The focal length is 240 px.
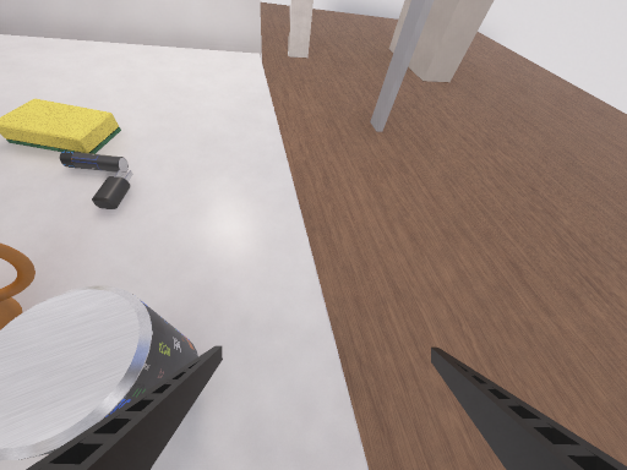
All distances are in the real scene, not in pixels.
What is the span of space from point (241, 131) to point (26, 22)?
613 mm

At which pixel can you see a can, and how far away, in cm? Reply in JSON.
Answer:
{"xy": [80, 365], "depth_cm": 11.1}

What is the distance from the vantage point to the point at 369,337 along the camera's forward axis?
885mm

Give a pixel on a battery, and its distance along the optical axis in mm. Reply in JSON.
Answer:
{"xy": [93, 162], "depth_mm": 311}

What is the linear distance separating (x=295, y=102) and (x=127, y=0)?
143.2cm

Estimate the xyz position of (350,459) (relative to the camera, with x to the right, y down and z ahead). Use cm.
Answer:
(2.9, 17.7, 18.7)

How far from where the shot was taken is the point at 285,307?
9.86 inches

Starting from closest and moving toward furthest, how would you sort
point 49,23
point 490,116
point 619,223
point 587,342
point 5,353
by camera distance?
point 5,353 → point 49,23 → point 587,342 → point 619,223 → point 490,116

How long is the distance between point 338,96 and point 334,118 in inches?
14.86

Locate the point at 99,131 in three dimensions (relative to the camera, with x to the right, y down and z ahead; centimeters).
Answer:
(-30.8, -14.9, 34.3)

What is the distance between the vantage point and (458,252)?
1183 millimetres

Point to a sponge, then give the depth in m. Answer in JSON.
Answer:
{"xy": [59, 126], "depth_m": 0.324}

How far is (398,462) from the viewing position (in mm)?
689

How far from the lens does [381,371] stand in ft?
2.698

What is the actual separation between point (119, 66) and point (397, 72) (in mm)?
1473

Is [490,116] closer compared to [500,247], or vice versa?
[500,247]

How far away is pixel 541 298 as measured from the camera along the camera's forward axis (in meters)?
1.091

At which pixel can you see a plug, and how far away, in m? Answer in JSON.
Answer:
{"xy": [113, 191], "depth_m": 0.286}

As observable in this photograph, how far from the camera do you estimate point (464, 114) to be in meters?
2.147

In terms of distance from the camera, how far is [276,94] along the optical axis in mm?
1886

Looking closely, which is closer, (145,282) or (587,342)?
(145,282)
